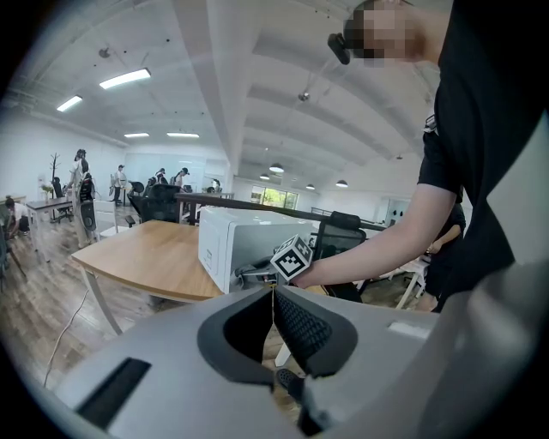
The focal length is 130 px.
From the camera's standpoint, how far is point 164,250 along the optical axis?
1.803 ft

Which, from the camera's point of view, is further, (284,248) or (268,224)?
(268,224)

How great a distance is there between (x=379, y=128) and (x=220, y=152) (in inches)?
214.29

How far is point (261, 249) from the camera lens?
41.4cm

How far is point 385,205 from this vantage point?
14.222 feet

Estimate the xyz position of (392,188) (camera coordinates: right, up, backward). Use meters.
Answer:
(4.548, 1.238, -3.884)

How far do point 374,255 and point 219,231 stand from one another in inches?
16.72

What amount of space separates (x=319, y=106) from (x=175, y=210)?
11.691 ft

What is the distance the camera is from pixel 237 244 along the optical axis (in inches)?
13.48

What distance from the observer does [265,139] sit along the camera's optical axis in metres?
4.16

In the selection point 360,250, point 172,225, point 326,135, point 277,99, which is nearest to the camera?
point 360,250

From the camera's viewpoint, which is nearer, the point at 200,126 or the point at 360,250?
the point at 360,250

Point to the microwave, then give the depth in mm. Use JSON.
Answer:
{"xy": [228, 244], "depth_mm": 347}

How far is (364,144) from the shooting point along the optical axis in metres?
3.32

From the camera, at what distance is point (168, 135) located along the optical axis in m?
3.65

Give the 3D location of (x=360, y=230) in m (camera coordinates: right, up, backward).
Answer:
(0.956, -0.109, -1.274)

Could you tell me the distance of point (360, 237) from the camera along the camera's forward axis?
1265 mm

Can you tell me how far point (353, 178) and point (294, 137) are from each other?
9.835 feet
